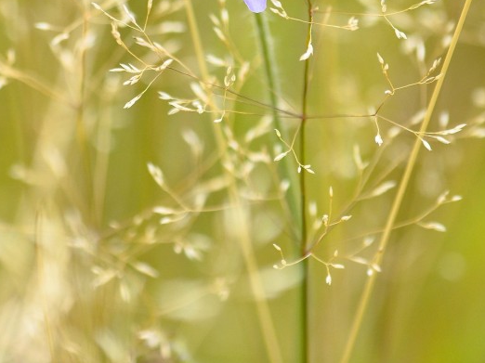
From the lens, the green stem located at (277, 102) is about 0.151 metres away.
